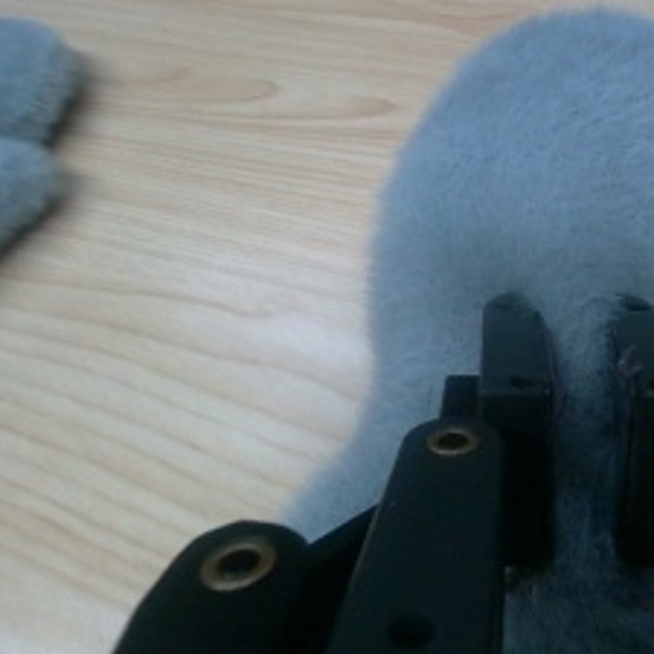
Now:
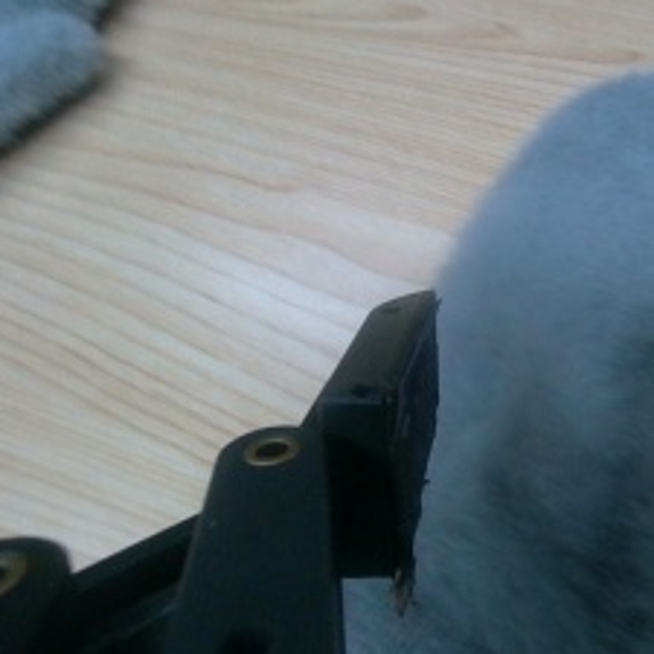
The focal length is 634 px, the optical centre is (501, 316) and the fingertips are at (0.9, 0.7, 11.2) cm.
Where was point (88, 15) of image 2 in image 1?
[41, 135]
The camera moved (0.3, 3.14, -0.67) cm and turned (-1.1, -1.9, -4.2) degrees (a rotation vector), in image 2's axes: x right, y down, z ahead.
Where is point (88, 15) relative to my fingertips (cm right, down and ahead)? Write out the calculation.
Same point in image 1: (41, 135)
Lens distortion: small
With the camera's turn undone = (41, 135) rotated by (1.1, 1.9, 4.2) degrees = (84, 94)
Disparity in y = 94 - 15 = 79 px
Pixels from centre = 94 - 316 = -222 px
Depth = (focal length * move down - pixels from centre * move ahead) / disparity = (634 * 3.14 - (-222) * (-0.67)) / 79 = (1990.76 - 148.74) / 79 = 1842.02 / 79 = 23.3 cm
Right of the camera: about -15.4 cm
Down from the camera: about -11.2 cm
Offset = (right, down, depth) - fingertips = (-15.4, -11.2, 23.3) - (0.9, 0.7, 11.2) = (-16.3, -11.9, 12.1) cm
Between the fingers? no
